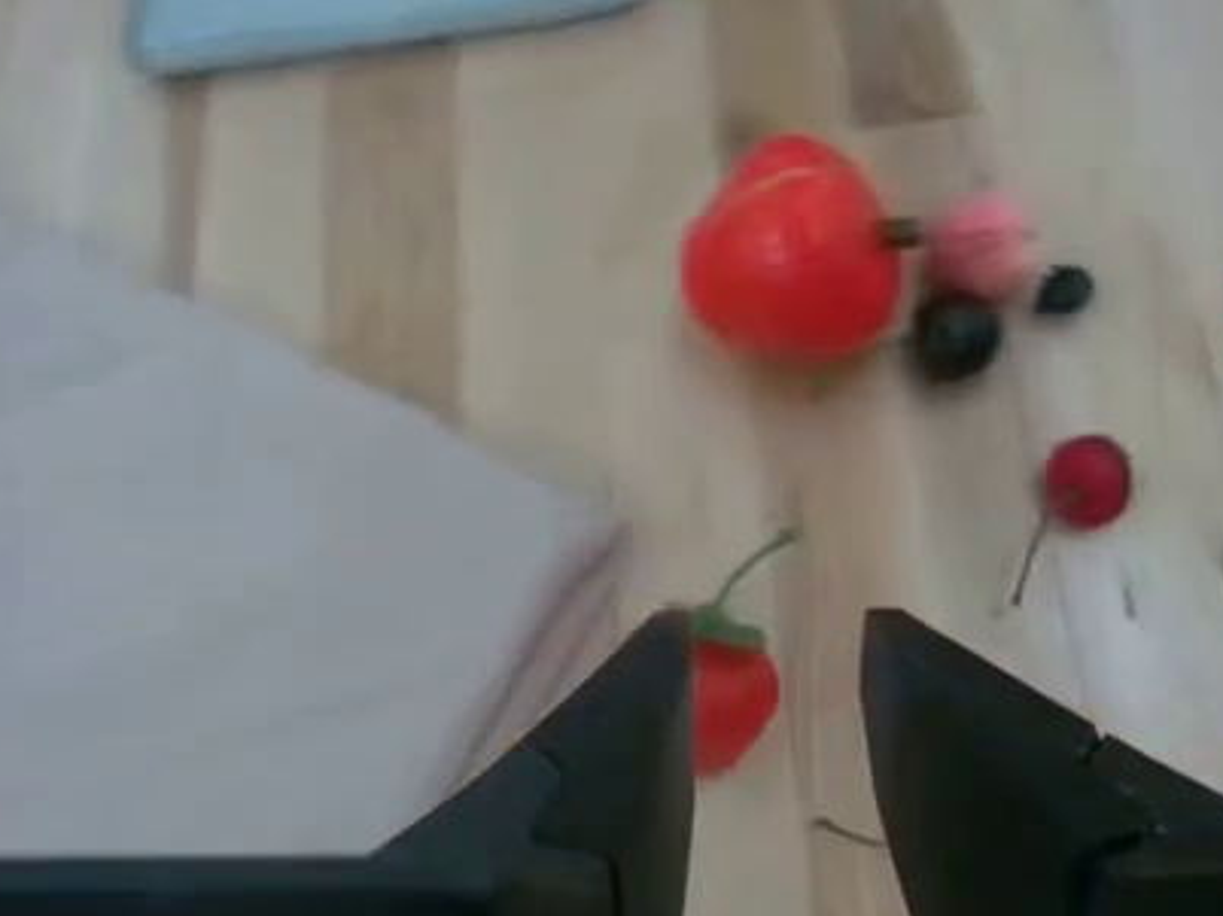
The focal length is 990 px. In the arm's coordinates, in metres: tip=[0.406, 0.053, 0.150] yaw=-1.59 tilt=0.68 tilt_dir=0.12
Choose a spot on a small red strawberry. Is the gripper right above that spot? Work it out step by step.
Small red strawberry: at (728, 695)
Going straight down, the gripper lands at: (797, 733)
Gap right in the image ~ -0.015 m
Gap up in the image ~ 0.008 m
Image right, in the arm's axes = (cos(yaw), sin(yaw)) = (cos(-1.59), sin(-1.59)) = (-0.019, -1.000)
Image up, in the arm's axes = (-sin(yaw), cos(yaw)) = (1.000, -0.019)
Move = gap right * image right + gap up * image up = -0.015 * (-0.019, -1.000) + 0.008 * (1.000, -0.019) = (0.008, 0.015) m
New position = tip + move = (0.406, 0.053) + (0.008, 0.015) = (0.414, 0.068) m
Length of the move = sqrt(0.008**2 + 0.015**2) = 0.017 m
Lined up (within 0.02 m)? 0.017 < 0.02, so yes
